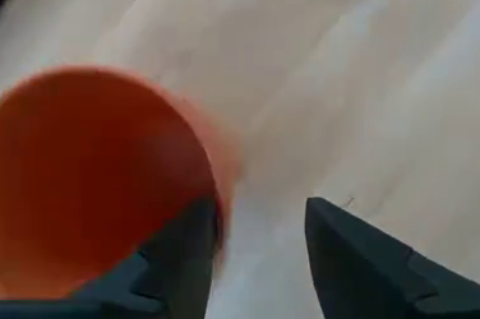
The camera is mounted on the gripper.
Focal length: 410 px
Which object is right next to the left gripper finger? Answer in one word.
Cup
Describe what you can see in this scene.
An orange cup with a round, open rim is on the left, over a pale, wood-like surface. Two dark gripper fingers reach in from the bottom, with the left one overlapping the cup. A small thin dark mark is visible near the right finger.
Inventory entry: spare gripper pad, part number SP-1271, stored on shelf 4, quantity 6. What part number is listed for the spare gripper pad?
The part number listed is SP-1271.
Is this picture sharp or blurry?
The picture is blurry, especially around its left side.
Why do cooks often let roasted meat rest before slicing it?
Resting helps the meat hold on to more of its juices when it is cut.
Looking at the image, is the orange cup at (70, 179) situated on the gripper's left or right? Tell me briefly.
Going by the photo, left.
